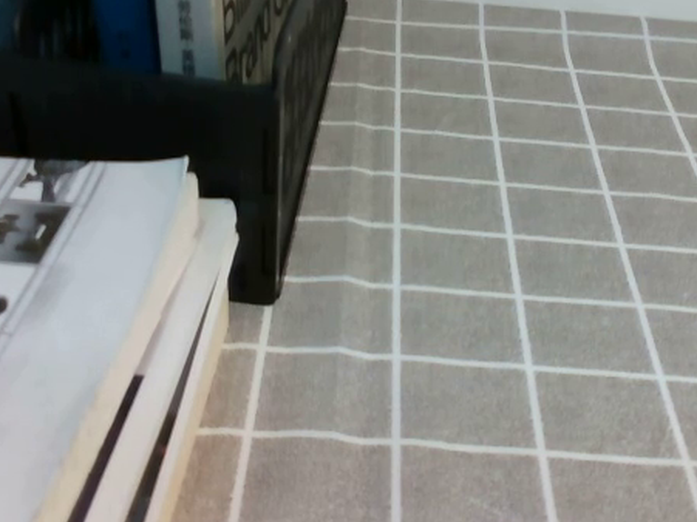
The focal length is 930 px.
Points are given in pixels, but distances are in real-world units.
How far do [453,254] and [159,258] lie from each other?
5.68 inches

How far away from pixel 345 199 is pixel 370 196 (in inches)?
0.45

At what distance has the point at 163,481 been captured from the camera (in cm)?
24.0

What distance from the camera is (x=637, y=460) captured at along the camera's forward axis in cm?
30.5

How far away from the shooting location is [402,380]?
0.325 metres

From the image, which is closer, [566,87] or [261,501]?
[261,501]

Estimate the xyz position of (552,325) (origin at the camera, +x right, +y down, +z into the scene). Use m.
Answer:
(0.078, 0.024, 0.353)

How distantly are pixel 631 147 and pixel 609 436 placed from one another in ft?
0.630

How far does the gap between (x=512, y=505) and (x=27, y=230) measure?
6.57 inches

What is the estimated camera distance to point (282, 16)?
0.416 meters

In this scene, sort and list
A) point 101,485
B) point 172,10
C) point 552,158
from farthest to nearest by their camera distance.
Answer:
point 552,158
point 172,10
point 101,485

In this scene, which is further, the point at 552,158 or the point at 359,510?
the point at 552,158

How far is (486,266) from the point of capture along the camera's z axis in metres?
0.378

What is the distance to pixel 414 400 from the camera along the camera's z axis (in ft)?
1.044

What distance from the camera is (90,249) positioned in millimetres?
275

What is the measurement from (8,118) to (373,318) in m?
0.140

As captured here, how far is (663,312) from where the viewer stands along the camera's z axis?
36.3 cm

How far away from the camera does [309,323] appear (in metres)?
0.343

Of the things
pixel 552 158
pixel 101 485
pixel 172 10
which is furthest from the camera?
pixel 552 158

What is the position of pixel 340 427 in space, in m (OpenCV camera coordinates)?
(-0.003, 0.055, 0.307)

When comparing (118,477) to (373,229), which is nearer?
(118,477)

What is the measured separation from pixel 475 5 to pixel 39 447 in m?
0.422

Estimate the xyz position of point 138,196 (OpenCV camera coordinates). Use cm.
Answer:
(-6.4, -1.9, 29.1)
